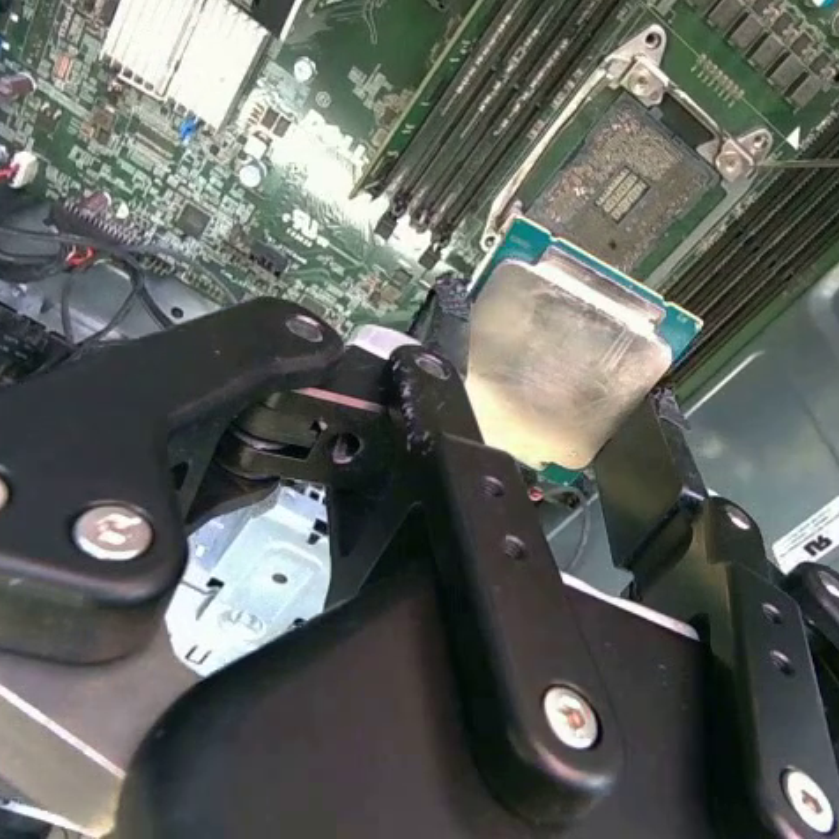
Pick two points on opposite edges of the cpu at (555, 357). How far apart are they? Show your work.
True span ≈ 4.1 cm
Edges: (471, 307), (635, 404)
Apparent span = √((635 - 471)² + (404 - 307)²) = 191 px
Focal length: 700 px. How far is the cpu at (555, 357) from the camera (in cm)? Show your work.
Depth = focal length · true span / apparent span = 700 · 4.1 / 191 = 15.0 cm
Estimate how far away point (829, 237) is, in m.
0.281
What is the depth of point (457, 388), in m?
0.110
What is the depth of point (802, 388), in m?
0.271
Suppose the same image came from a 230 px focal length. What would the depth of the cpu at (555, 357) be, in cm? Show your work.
Depth = focal length · true span / apparent span = 230 · 4.1 / 191 = 4.9 cm
